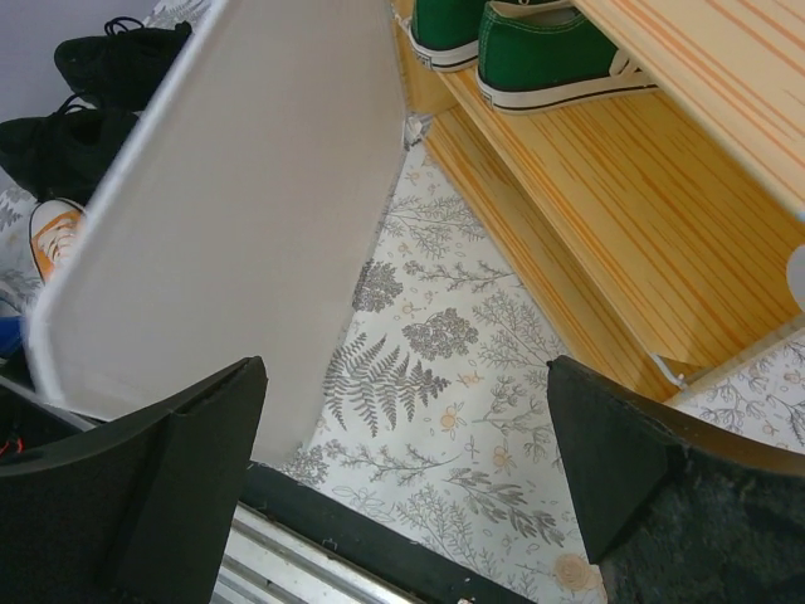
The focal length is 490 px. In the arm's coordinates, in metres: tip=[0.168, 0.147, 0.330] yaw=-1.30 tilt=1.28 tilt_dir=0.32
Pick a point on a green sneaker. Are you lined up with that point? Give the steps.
Green sneaker: at (546, 59)
Going straight down, the gripper lands at: (464, 468)
Offset right in the image ≈ 0.083 m
Offset up in the image ≈ 0.268 m
Image right, in the arm's axes = (cos(yaw), sin(yaw)) = (cos(-1.30), sin(-1.30)) = (0.267, -0.964)
Image up, in the arm's axes = (-sin(yaw), cos(yaw)) = (0.964, 0.267)
Move = offset right · image right + offset up · image up = 0.083 · (0.267, -0.964) + 0.268 · (0.964, 0.267) = (0.281, -0.008) m
Goal = tip + move = (0.168, 0.147) + (0.281, -0.008) = (0.449, 0.139) m
Distance to move = √(0.281² + (-0.008)²) = 0.281 m
Lined up (within 0.02 m)? 0.281 ≥ 0.02, so no
